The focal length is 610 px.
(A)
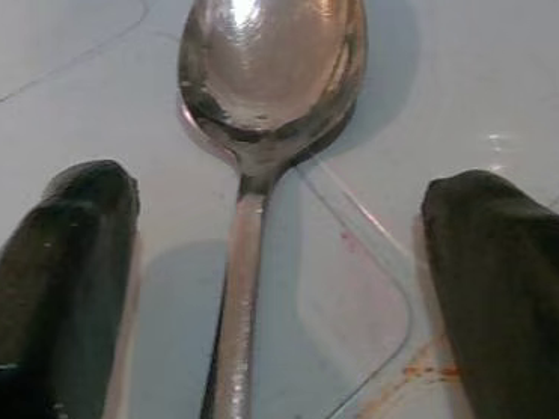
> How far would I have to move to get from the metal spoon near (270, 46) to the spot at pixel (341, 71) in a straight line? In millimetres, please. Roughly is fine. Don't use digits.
sixteen millimetres
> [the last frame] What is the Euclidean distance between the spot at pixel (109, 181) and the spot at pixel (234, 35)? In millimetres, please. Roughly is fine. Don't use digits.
forty-eight millimetres
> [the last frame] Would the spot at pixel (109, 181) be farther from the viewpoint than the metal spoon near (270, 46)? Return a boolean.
false
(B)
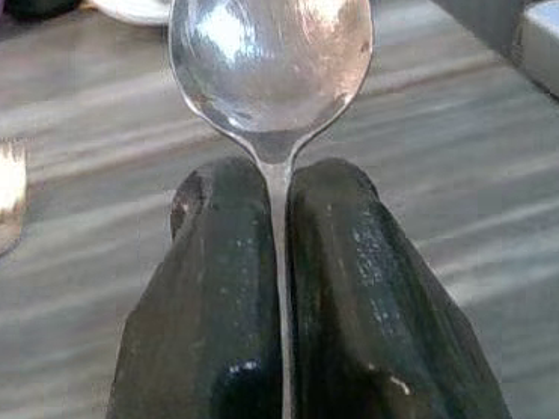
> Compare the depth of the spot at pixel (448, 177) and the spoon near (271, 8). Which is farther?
the spot at pixel (448, 177)
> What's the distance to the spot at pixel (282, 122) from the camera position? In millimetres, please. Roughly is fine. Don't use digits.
one hundred sixteen millimetres
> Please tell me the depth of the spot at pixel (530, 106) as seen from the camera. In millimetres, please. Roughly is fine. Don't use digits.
two hundred ninety-six millimetres
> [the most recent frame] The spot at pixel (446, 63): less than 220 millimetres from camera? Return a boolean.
false
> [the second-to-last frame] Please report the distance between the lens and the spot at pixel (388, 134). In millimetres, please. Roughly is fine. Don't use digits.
one hundred twenty-four millimetres
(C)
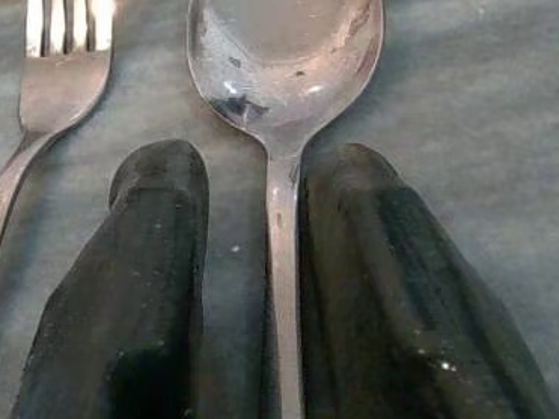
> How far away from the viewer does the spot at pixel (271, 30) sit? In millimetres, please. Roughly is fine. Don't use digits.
one hundred twenty-five millimetres
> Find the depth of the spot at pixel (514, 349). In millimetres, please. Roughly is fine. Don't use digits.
seventy-one millimetres
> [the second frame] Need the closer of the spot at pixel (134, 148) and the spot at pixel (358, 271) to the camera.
the spot at pixel (358, 271)
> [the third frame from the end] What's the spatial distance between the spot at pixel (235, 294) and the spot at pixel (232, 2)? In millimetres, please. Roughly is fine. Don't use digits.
sixty-five millimetres
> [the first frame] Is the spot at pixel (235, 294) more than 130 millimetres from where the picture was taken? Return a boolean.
false
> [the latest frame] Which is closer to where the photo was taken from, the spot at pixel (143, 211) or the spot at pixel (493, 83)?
the spot at pixel (143, 211)
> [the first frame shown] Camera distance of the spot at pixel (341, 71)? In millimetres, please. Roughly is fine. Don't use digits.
one hundred twenty-one millimetres
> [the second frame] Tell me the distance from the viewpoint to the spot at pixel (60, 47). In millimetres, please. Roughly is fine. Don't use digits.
five hundred thirty millimetres
